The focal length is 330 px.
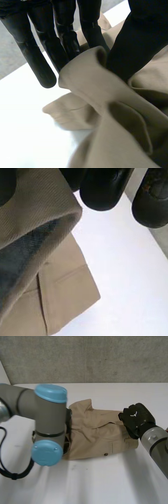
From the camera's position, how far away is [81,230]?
21.87 inches

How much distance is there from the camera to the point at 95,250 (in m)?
0.554

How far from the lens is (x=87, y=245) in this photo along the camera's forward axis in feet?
1.796

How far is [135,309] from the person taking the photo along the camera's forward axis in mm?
555

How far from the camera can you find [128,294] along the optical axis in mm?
561

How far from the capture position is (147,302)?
587 millimetres
